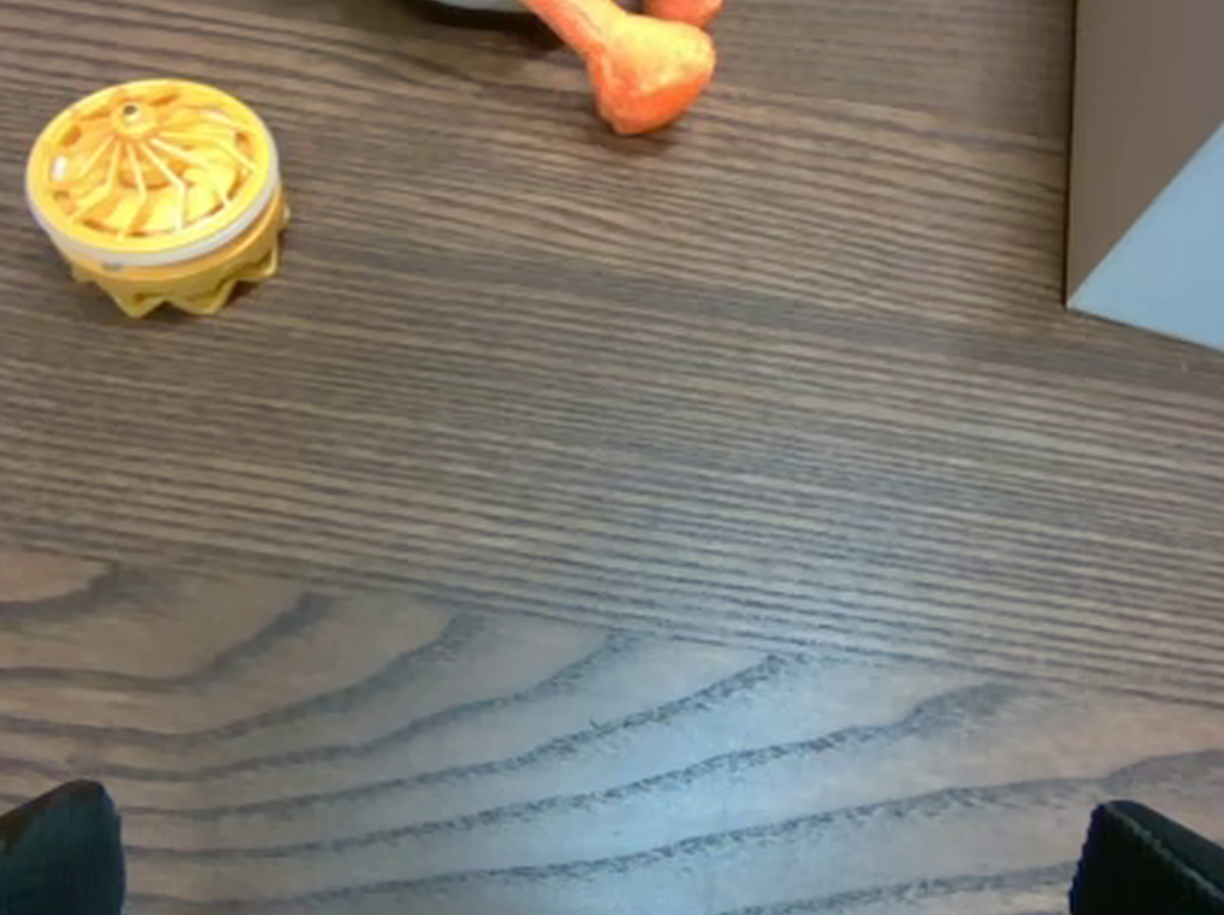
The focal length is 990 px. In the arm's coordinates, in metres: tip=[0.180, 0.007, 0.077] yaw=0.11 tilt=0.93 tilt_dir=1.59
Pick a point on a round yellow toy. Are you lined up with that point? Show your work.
Round yellow toy: at (155, 191)
Spot straight below the gripper: (537, 899)
Error right in the picture ~ -0.086 m
Error up in the picture ~ 0.131 m
Picture right, in the arm's axes = (cos(yaw), sin(yaw)) = (cos(0.11), sin(0.11)) = (0.994, 0.110)
Picture up, in the arm's axes = (-sin(yaw), cos(yaw)) = (-0.110, 0.994)
Move = error right * picture right + error up * picture up = -0.086 * (0.994, 0.110) + 0.131 * (-0.110, 0.994) = (-0.100, 0.121) m
New position = tip + move = (0.180, 0.007) + (-0.100, 0.121) = (0.080, 0.128) m
Length of the move = sqrt((-0.100)**2 + 0.121**2) = 0.157 m
Lined up (within 0.02 m)? 0.157 >= 0.02, so no
